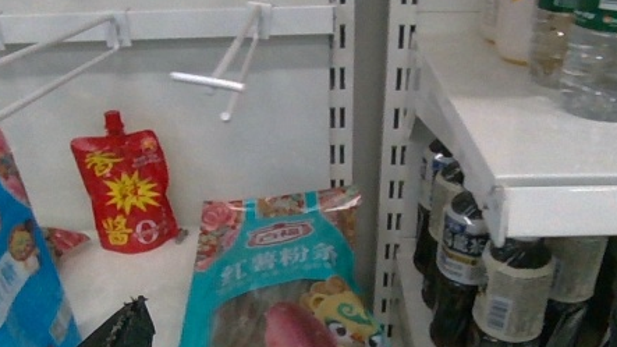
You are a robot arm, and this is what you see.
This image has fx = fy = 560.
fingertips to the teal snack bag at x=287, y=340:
0.394 m
